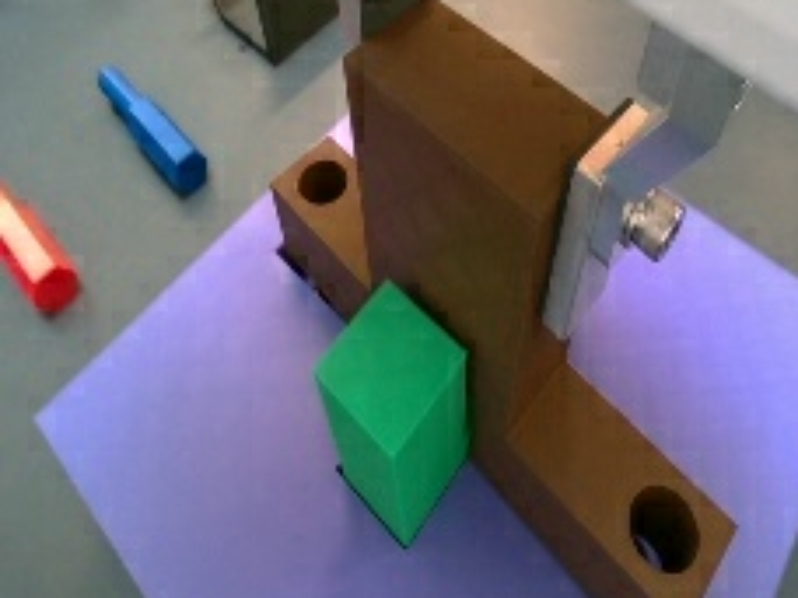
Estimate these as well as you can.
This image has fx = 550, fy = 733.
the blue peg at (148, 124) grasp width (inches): 1.0
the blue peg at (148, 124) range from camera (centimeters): 32.3
